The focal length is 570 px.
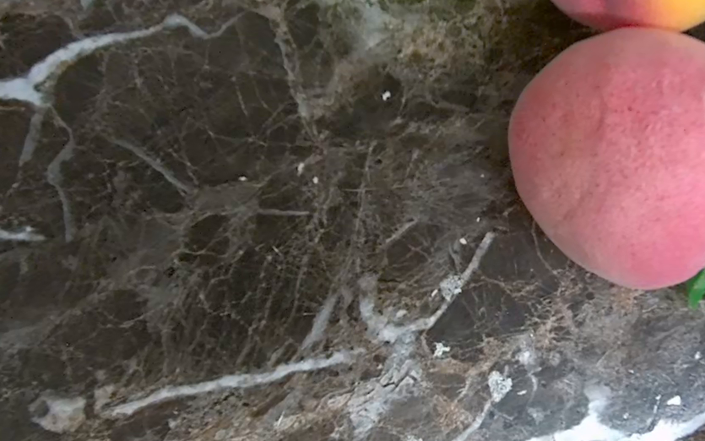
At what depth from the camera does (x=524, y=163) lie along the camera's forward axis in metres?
0.174

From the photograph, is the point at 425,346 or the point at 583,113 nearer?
the point at 583,113

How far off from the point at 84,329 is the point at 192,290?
37 millimetres

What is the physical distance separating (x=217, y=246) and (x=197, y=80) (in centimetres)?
5.5

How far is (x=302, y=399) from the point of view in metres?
0.208

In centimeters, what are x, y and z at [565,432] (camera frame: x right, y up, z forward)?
(8.1, -7.6, 20.2)

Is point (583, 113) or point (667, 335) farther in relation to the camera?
point (667, 335)

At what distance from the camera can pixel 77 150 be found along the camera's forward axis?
0.720 ft

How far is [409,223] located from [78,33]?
0.128 m

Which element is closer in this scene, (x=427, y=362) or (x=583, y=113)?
(x=583, y=113)

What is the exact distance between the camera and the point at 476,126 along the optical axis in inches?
8.40

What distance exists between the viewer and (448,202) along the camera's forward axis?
8.32 inches

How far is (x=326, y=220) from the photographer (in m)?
0.213

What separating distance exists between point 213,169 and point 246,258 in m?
0.032

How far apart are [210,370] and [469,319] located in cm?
9.3

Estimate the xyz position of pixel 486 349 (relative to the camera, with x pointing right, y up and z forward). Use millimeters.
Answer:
(51, -46, 206)

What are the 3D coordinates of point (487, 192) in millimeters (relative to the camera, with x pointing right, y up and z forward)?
(52, 10, 211)

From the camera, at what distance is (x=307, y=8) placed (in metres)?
0.220

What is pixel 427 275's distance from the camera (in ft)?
0.687

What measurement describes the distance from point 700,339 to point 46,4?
0.867ft

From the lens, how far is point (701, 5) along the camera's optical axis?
0.524 feet
